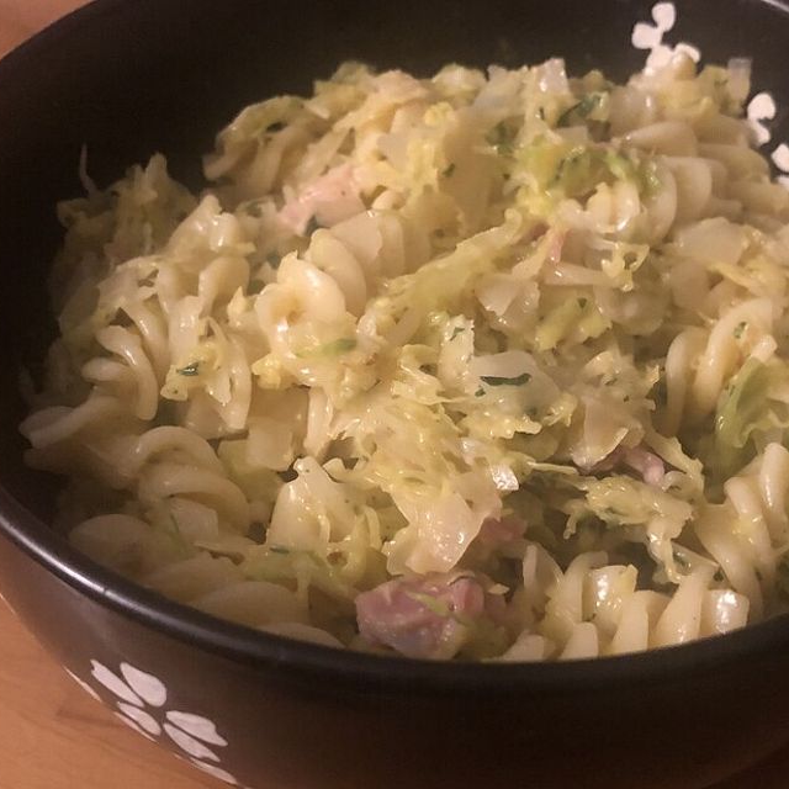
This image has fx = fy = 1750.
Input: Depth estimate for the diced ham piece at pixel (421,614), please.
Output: 22.5 cm
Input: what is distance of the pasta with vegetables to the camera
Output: 25.0 cm
